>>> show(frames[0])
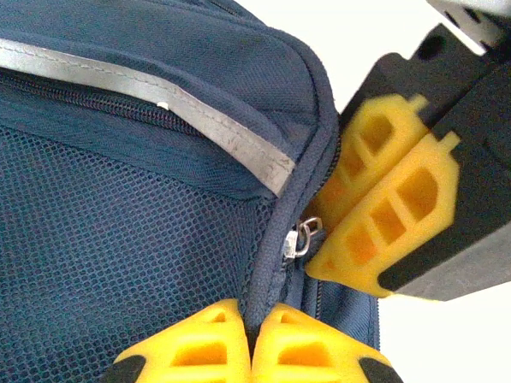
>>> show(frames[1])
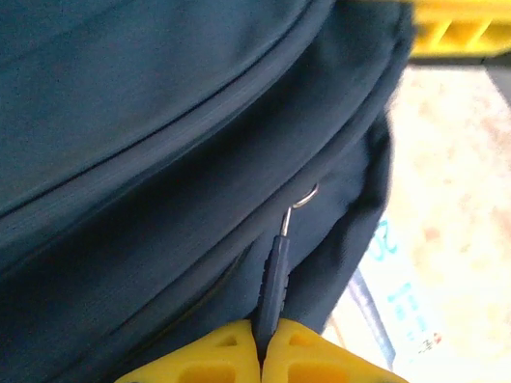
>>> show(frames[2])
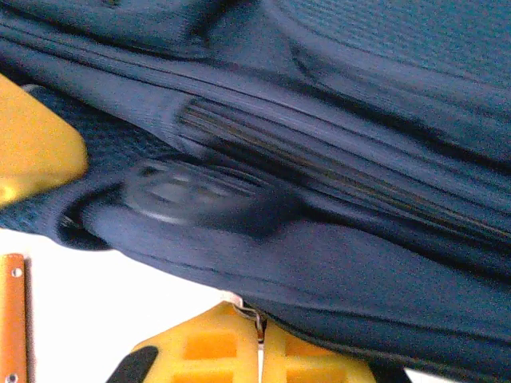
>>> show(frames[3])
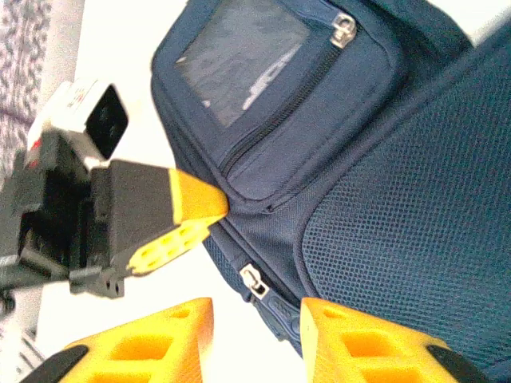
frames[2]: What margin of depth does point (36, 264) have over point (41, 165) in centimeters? 16cm
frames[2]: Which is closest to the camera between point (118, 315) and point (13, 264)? point (118, 315)
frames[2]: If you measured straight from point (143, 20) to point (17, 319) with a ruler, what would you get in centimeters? 24cm
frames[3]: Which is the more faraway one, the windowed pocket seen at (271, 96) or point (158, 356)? the windowed pocket seen at (271, 96)
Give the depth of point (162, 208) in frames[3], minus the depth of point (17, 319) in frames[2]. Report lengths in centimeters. -6cm
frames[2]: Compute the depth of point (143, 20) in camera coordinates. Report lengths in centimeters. 10cm
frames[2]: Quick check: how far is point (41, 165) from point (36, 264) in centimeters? 21cm
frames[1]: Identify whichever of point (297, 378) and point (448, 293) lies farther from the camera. point (448, 293)
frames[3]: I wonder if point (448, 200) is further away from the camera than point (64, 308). no
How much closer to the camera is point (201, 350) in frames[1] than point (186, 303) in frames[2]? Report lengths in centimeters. 10cm
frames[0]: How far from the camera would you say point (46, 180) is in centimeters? 12cm
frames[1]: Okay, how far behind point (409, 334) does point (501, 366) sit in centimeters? 5cm
